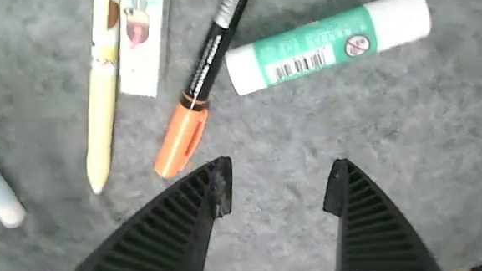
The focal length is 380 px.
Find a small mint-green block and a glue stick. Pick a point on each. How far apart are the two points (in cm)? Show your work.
Small mint-green block: pixel (144, 17), depth: about 14.7 cm
Glue stick: pixel (327, 43), depth: about 14.8 cm
Gap in the image plane: about 7.2 cm
Depth gap = 14.8 - 14.7 = 0.1 cm
Straight-line distance = sqrt(gap in the image plane^2 + depth gap^2) = sqrt(7.2^2 + 0.1^2) = 7.2 cm
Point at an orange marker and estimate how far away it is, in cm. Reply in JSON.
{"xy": [218, 50], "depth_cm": 16.1}
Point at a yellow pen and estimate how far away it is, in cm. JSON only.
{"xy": [104, 50], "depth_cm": 15.9}
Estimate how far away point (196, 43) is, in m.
0.166
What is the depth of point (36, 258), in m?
0.219
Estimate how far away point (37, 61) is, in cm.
17.1
